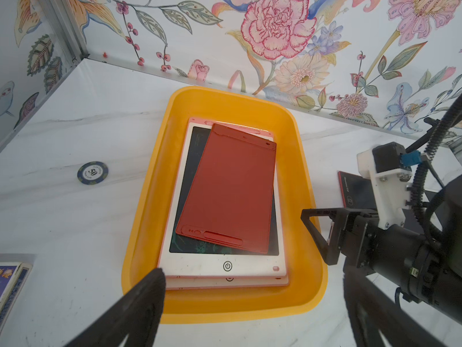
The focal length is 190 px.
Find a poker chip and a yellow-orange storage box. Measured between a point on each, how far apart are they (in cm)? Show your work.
Poker chip: pixel (93, 172), depth ≈ 30.9 cm
Yellow-orange storage box: pixel (149, 210), depth ≈ 24.3 cm
Gap in the image plane ≈ 13.3 cm
Depth gap = 30.9 − 24.3 = 6.6 cm
Total distance = √(gap in the image plane² + depth gap²) = √(13.3² + 6.6²) = 14.8 cm
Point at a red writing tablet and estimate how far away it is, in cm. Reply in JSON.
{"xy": [230, 190], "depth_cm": 33.5}
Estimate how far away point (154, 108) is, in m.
0.41
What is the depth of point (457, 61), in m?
0.48
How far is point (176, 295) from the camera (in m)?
0.24
